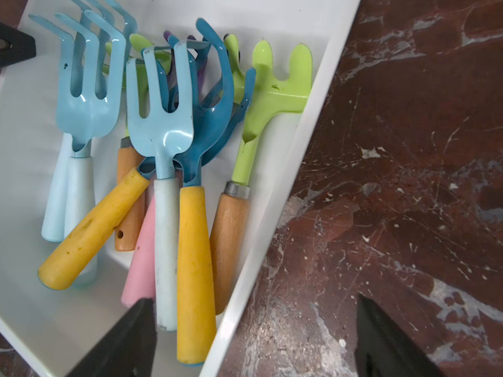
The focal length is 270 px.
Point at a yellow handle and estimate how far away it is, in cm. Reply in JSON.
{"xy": [70, 257], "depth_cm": 19.4}
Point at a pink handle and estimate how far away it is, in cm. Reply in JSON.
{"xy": [140, 281], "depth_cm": 20.2}
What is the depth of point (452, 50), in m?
0.183
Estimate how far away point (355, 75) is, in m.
0.202
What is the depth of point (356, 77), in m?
0.201
